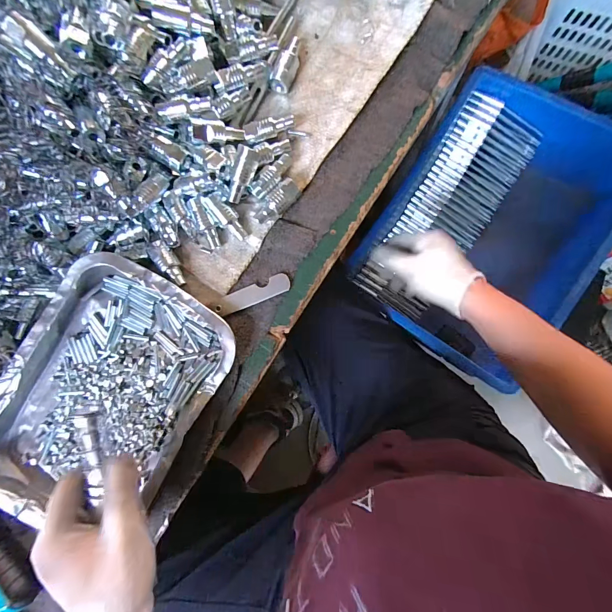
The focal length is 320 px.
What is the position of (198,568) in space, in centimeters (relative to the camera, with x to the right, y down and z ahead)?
(-14.9, 36.3, 44.8)

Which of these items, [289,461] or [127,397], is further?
[289,461]

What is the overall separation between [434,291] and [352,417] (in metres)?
0.213

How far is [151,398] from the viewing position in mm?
329

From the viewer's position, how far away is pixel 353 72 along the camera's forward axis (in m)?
0.333

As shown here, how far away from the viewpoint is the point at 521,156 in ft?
1.730

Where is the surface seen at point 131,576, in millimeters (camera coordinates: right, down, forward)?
(-124, 193, 231)

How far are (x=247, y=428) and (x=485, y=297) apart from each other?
0.631 m

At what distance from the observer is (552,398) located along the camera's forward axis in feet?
1.035

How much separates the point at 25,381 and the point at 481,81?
2.327ft

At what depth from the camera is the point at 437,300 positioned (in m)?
0.363

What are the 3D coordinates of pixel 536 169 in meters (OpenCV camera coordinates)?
(0.386, -0.230, 0.544)

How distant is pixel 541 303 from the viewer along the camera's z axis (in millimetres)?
499

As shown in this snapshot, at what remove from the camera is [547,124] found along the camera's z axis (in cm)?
50.9

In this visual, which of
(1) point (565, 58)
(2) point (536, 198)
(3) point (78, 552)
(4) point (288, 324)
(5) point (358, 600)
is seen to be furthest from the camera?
(1) point (565, 58)

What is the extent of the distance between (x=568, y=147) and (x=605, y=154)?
49 mm

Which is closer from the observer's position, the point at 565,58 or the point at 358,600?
the point at 358,600

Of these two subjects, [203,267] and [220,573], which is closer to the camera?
[203,267]

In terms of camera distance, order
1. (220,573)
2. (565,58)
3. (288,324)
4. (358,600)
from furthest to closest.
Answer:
1. (565,58)
2. (220,573)
3. (288,324)
4. (358,600)

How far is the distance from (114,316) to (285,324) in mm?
178

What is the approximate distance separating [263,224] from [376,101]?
0.551 ft

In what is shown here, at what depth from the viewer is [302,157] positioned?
33.4cm

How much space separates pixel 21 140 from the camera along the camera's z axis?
0.277m
